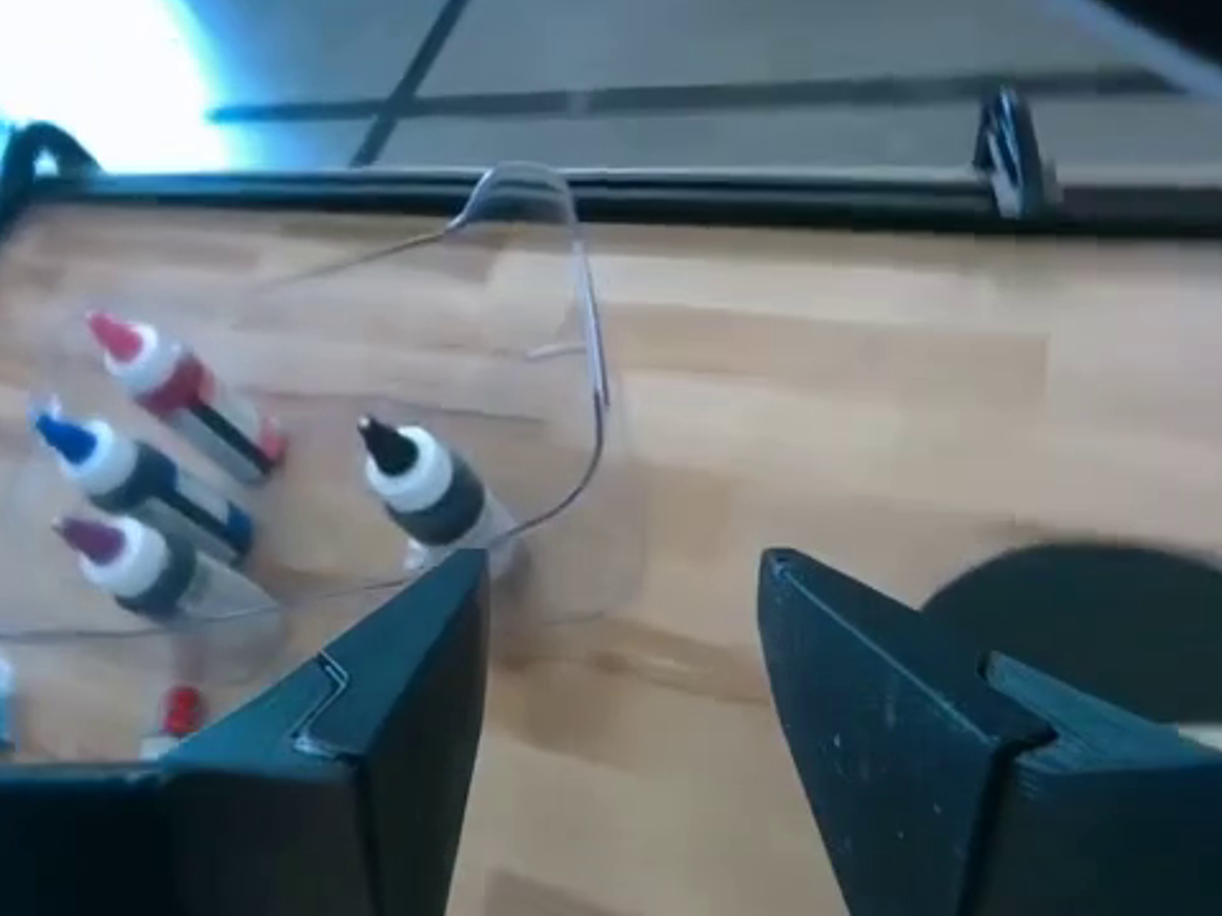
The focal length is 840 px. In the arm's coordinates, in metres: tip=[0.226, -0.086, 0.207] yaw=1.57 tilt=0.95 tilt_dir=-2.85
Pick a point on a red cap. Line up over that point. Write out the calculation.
Red cap: pixel (116, 332)
Going straight down, the gripper lands at: (831, 814)
Gap right in the image ≈ -0.258 m
Gap up in the image ≈ 0.189 m
Image right, in the arm's axes = (cos(yaw), sin(yaw)) = (cos(1.57), sin(1.57)) = (0.001, 1.000)
Image up, in the arm's axes = (-sin(yaw), cos(yaw)) = (-1.000, 0.001)
Move = gap right * image right + gap up * image up = -0.258 * (0.001, 1.000) + 0.189 * (-1.000, 0.001) = (-0.189, -0.258) m
Goal = tip + move = (0.226, -0.086) + (-0.189, -0.258) = (0.037, -0.344) m
Length of the move = sqrt((-0.189)^2 + (-0.258)^2) = 0.320 m
Lined up already (within 0.02 m)? 0.320 >= 0.02, so no
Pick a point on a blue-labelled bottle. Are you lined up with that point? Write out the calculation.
Blue-labelled bottle: pixel (121, 470)
Going straight down, the gripper lands at: (831, 814)
Gap right in the image ≈ -0.255 m
Gap up in the image ≈ 0.130 m
Image right, in the arm's axes = (cos(yaw), sin(yaw)) = (cos(1.57), sin(1.57)) = (0.001, 1.000)
Image up, in the arm's axes = (-sin(yaw), cos(yaw)) = (-1.000, 0.001)
Move = gap right * image right + gap up * image up = -0.255 * (0.001, 1.000) + 0.130 * (-1.000, 0.001) = (-0.130, -0.255) m
Goal = tip + move = (0.226, -0.086) + (-0.130, -0.255) = (0.096, -0.341) m
Length of the move = sqrt((-0.130)^2 + (-0.255)^2) = 0.286 m
Lined up (within 0.02 m)? 0.286 >= 0.02, so no
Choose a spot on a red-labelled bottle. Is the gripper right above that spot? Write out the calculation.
Red-labelled bottle: pixel (154, 366)
Going straight down, the gripper lands at: (831, 814)
Gap right in the image ≈ -0.250 m
Gap up in the image ≈ 0.180 m
Image right, in the arm's axes = (cos(yaw), sin(yaw)) = (cos(1.57), sin(1.57)) = (0.001, 1.000)
Image up, in the arm's axes = (-sin(yaw), cos(yaw)) = (-1.000, 0.001)
Move = gap right * image right + gap up * image up = -0.250 * (0.001, 1.000) + 0.180 * (-1.000, 0.001) = (-0.180, -0.250) m
Goal = tip + move = (0.226, -0.086) + (-0.180, -0.250) = (0.046, -0.336) m
Length of the move = sqrt((-0.180)^2 + (-0.250)^2) = 0.308 m
Lined up (within 0.02 m)? 0.308 >= 0.02, so no
